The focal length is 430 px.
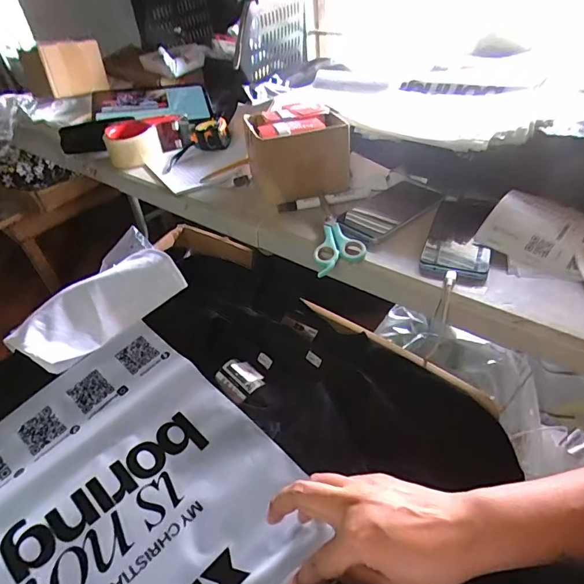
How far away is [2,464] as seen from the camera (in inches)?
16.71

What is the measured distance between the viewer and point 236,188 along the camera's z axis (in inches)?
28.20

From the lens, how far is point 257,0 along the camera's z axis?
98.4cm

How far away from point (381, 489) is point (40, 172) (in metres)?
1.42

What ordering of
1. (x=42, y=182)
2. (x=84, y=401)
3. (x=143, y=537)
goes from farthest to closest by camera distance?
(x=42, y=182) > (x=84, y=401) > (x=143, y=537)

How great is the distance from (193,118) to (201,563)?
0.87 meters

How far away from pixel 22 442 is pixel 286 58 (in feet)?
3.73

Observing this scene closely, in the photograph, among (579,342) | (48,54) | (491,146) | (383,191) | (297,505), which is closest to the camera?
(297,505)

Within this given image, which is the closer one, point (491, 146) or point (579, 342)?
point (579, 342)

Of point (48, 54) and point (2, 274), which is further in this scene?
point (2, 274)

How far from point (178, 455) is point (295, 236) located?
30.9 centimetres

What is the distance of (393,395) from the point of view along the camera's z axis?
43.7 centimetres

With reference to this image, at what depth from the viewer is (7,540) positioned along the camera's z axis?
357 millimetres

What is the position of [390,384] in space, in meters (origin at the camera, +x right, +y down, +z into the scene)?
(0.102, 0.095, 0.444)

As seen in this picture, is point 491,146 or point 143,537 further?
point 491,146

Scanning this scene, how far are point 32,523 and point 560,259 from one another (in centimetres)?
59.5

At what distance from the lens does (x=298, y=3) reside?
1122mm

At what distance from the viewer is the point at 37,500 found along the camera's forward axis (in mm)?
385

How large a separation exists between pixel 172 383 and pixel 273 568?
21.0 cm

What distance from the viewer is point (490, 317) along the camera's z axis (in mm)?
446

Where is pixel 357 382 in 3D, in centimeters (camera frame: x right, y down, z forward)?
(6.8, 9.4, 44.7)

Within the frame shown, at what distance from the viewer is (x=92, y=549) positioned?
1.168 feet

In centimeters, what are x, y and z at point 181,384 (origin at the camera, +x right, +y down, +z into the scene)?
(-11.9, 10.1, 46.7)
